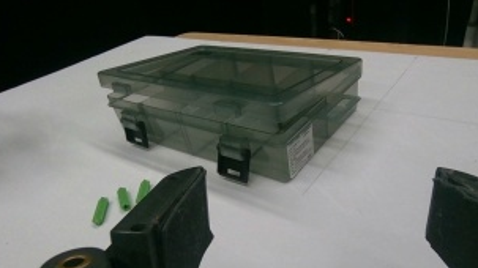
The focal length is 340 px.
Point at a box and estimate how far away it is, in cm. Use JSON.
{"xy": [243, 106], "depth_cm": 21.9}
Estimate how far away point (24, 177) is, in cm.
29.5
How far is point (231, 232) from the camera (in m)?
0.22
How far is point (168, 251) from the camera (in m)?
0.07
